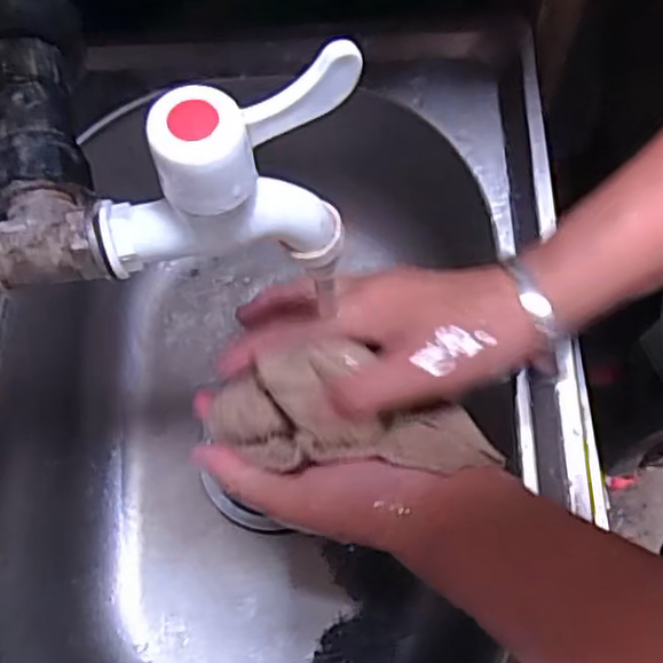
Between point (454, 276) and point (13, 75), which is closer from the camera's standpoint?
point (13, 75)

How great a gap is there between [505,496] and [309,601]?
0.725 feet

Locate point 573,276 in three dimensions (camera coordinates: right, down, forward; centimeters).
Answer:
(10.2, -2.2, 32.0)

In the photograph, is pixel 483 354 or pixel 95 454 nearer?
pixel 483 354

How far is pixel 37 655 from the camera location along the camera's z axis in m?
0.416

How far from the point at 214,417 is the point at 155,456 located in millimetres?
174

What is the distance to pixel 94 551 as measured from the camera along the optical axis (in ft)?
1.654

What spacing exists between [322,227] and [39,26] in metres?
0.116

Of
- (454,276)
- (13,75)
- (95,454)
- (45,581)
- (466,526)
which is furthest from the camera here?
(95,454)

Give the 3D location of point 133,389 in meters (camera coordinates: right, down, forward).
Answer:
(-0.139, 0.043, 0.542)

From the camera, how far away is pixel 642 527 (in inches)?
42.64

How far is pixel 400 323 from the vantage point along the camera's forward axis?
0.331 m

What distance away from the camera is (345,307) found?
34.4cm

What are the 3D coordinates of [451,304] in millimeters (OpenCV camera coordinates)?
(53, -11, 330)

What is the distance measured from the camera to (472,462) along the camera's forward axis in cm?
33.5

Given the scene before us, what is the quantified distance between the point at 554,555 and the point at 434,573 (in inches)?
1.98

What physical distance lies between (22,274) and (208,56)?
0.295 m

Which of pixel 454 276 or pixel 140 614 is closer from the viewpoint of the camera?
pixel 454 276

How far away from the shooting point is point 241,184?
0.752ft

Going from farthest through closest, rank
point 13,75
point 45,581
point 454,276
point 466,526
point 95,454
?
point 95,454
point 45,581
point 454,276
point 466,526
point 13,75

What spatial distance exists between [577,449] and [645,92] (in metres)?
0.392

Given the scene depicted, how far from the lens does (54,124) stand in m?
0.263

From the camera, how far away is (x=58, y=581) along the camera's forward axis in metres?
0.473
